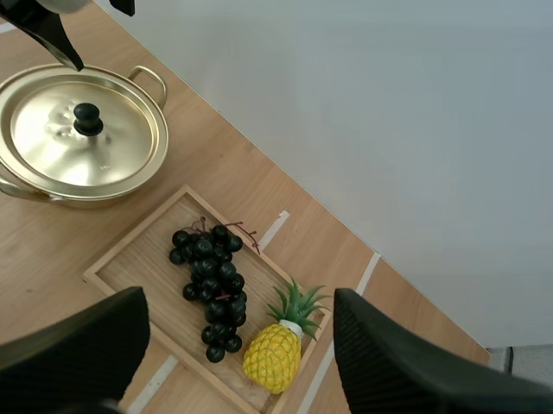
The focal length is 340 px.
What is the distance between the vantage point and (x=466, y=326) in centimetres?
56.3

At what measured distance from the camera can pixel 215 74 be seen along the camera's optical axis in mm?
486

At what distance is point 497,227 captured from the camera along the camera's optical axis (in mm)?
412

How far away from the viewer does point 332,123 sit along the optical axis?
0.436 metres

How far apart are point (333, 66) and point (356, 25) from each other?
0.052 metres

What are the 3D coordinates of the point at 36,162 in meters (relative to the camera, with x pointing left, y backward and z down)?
(0.238, -0.326, -0.047)

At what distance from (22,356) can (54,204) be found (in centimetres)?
38.0

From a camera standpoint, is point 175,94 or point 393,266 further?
point 393,266

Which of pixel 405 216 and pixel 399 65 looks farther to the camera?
pixel 405 216

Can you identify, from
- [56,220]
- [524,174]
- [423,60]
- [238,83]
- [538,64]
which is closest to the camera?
[538,64]

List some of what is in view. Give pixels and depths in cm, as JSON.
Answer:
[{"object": "pot", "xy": [82, 133], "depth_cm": 34.8}, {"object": "grapes", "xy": [209, 283], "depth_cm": 36.1}]

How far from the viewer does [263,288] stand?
17.27 inches

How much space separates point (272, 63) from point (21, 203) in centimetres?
33.5

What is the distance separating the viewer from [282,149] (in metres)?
0.514

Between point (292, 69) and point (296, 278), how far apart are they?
0.917ft

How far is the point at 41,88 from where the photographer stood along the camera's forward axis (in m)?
0.357

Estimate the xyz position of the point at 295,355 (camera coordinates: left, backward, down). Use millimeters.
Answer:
(-19, -365, 160)

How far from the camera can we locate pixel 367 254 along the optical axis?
0.548 m
